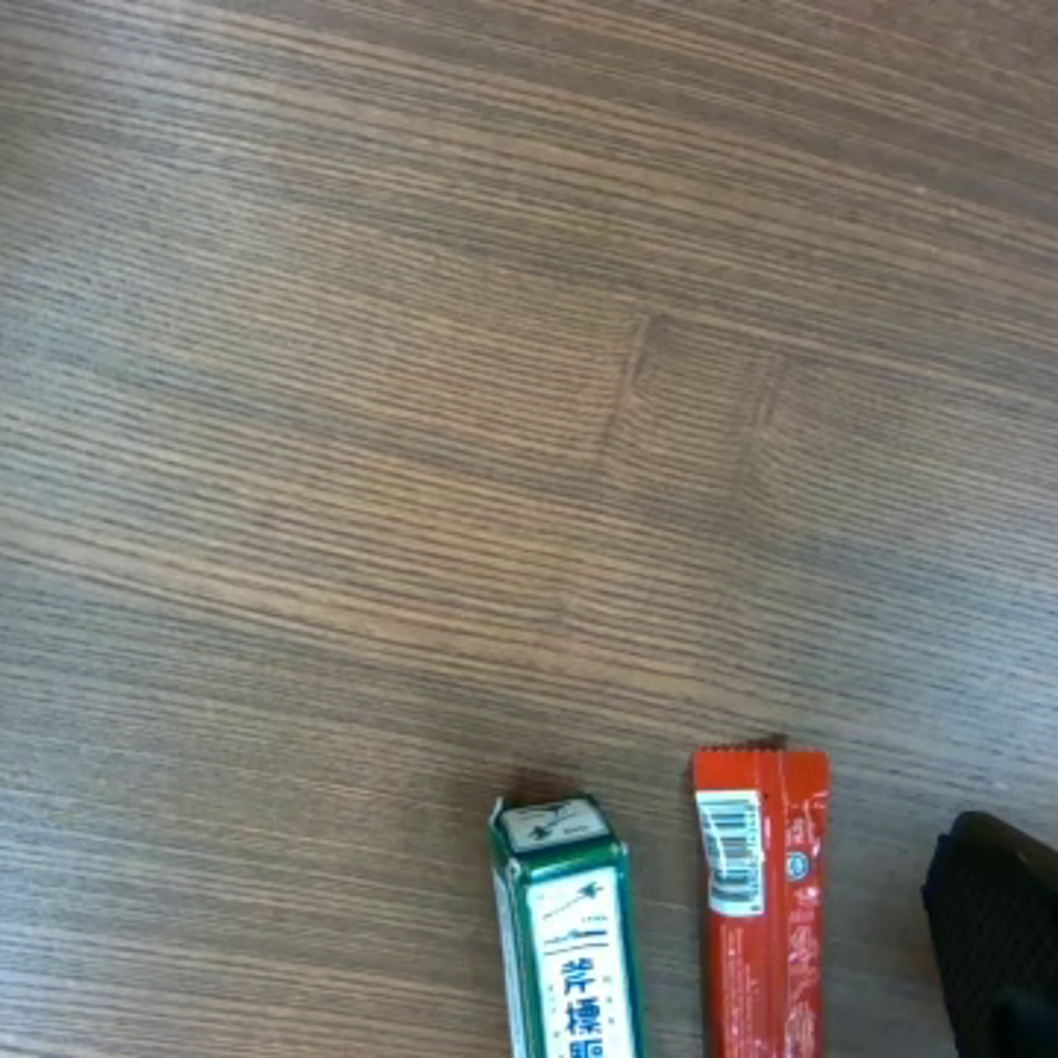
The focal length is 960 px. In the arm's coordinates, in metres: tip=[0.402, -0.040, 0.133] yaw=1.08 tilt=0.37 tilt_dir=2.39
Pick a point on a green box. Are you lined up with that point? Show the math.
Green box: at (562, 856)
Going straight down, the gripper lands at: (402, 610)
Offset right in the picture ≈ 0.037 m
Offset up in the picture ≈ -0.054 m
Picture right, in the arm's axes = (cos(yaw), sin(yaw)) = (cos(1.08), sin(1.08)) = (0.471, 0.882)
Picture up, in the arm's axes = (-sin(yaw), cos(yaw)) = (-0.882, 0.471)
Move = offset right × picture right + offset up × picture up = 0.037 × (0.471, 0.882) + (-0.054) × (-0.882, 0.471) = (0.065, 0.007) m
Target = tip + move = (0.402, -0.040) + (0.065, 0.007) = (0.467, -0.033) m
Distance to move = √(0.065² + 0.007²) = 0.065 m
Lined up (within 0.02 m)? 0.065 ≥ 0.02, so no
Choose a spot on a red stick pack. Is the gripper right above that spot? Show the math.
Red stick pack: at (759, 783)
Going straight down, the gripper lands at: (402, 610)
Offset right in the picture ≈ 0.093 m
Offset up in the picture ≈ -0.046 m
Picture right, in the arm's axes = (cos(yaw), sin(yaw)) = (cos(1.08), sin(1.08)) = (0.471, 0.882)
Picture up, in the arm's axes = (-sin(yaw), cos(yaw)) = (-0.882, 0.471)
Move = offset right × picture right + offset up × picture up = 0.093 × (0.471, 0.882) + (-0.046) × (-0.882, 0.471) = (0.084, 0.060) m
Target = tip + move = (0.402, -0.040) + (0.084, 0.060) = (0.486, 0.020) m
Distance to move = √(0.084² + 0.060²) = 0.103 m
Lined up (within 0.02 m)? 0.103 ≥ 0.02, so no
